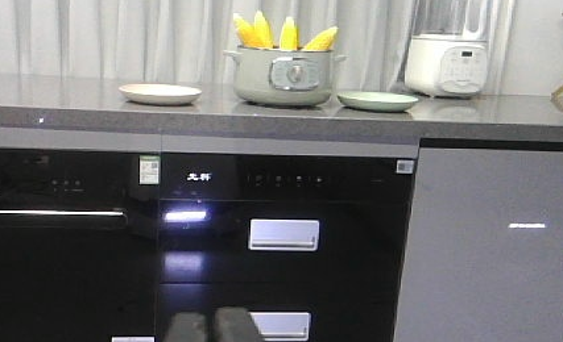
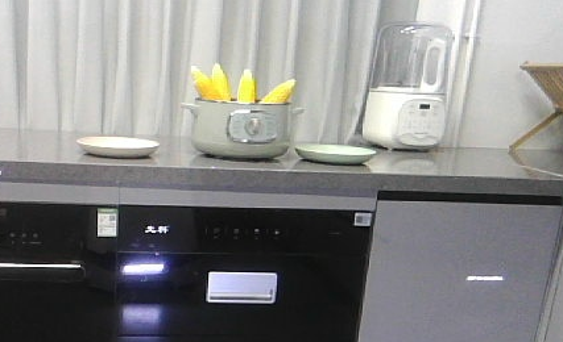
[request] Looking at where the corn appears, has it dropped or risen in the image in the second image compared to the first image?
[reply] dropped
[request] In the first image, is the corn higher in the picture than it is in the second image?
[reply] yes
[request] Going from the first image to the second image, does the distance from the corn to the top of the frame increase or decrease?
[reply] increase
